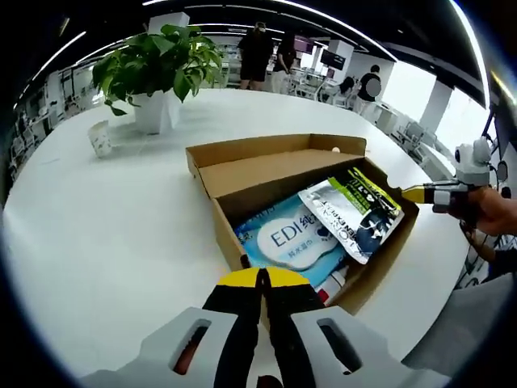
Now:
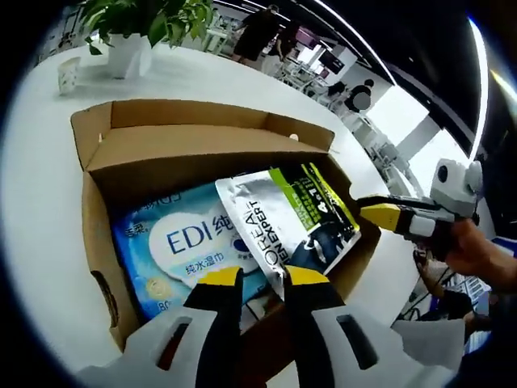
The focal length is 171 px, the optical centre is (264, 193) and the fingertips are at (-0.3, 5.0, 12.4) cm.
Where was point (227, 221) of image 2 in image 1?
[309, 218]
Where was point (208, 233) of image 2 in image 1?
[298, 228]
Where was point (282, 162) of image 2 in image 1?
[334, 171]
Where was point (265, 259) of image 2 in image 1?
[340, 236]
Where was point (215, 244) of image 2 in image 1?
[305, 235]
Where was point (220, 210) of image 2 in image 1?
[304, 212]
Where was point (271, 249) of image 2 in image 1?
[342, 229]
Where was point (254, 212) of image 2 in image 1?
[327, 208]
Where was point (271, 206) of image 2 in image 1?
[336, 203]
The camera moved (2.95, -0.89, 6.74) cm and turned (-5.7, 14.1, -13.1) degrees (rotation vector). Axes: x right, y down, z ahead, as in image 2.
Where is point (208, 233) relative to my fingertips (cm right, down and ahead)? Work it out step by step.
In image 1: (298, 228)
Lens distortion: too large to triangulate
Estimated depth ≈ 13.2 cm
Right of the camera ≈ -4.6 cm
Down from the camera ≈ 3.3 cm
Offset = (right, down, depth) - fingertips = (-4.6, 3.3, 13.2) - (-0.3, 5.0, 12.4) = (-4.3, -1.7, 0.8) cm
Between the fingers? maybe
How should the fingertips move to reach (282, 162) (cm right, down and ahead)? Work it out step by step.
In image 1: (334, 171)
Lens distortion: too large to triangulate
Estimated depth ≈ 19.7 cm
Right of the camera = (x - centre x) · depth / focal length = (282 - 264) · 19.7 / 171 = 2.1 cm
Down from the camera = (y - centre y) · depth / focal length = (162 - 193) · 19.7 / 171 = -3.6 cm
Offset = (right, down, depth) - fingertips = (2.1, -3.6, 19.7) - (-0.3, 5.0, 12.4) = (2.4, -8.6, 7.3) cm
Between the fingers? no
